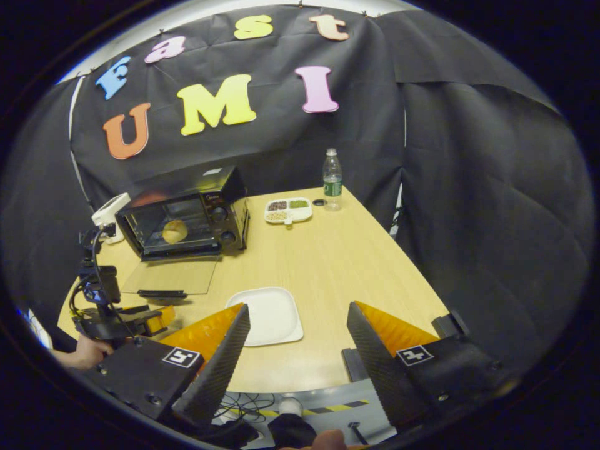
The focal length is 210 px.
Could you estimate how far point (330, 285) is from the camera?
39.6 centimetres

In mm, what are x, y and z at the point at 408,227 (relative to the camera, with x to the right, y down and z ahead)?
(608, 15, 1004)

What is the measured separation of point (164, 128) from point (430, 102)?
125.2 cm

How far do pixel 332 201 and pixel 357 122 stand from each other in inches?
21.57

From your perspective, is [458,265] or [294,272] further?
[458,265]

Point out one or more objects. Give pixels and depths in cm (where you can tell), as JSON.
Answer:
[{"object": "water bottle", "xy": [332, 179]}, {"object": "empty white plate", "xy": [269, 314], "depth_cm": 34.4}, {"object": "divided snack tray", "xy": [287, 211], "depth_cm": 65.0}, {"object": "white toaster", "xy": [109, 209]}, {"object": "black electric oven", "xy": [219, 200], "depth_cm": 43.0}, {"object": "golden bread roll", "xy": [174, 231], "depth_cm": 49.3}]

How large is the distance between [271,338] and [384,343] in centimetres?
28.1

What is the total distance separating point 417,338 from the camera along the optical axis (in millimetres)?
80

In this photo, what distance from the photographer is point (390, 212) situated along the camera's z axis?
1.124 meters

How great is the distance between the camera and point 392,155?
92.7 centimetres

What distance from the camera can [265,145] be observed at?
2.777ft

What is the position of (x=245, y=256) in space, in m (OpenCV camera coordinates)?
(-0.142, 0.093, 0.501)

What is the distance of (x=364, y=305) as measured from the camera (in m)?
0.130

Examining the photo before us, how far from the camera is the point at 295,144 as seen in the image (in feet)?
2.839

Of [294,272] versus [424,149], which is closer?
[294,272]

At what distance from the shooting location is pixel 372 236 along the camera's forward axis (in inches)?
20.47

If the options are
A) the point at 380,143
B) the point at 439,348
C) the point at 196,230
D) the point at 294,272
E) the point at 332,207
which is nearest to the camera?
the point at 439,348

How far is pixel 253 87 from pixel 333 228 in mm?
806
